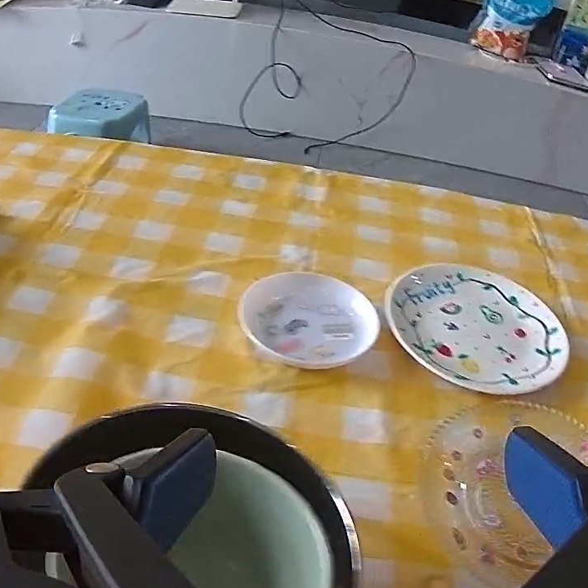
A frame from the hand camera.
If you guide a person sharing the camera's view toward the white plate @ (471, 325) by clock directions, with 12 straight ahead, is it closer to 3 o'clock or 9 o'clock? 3 o'clock
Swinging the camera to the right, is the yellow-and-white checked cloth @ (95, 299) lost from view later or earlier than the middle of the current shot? earlier
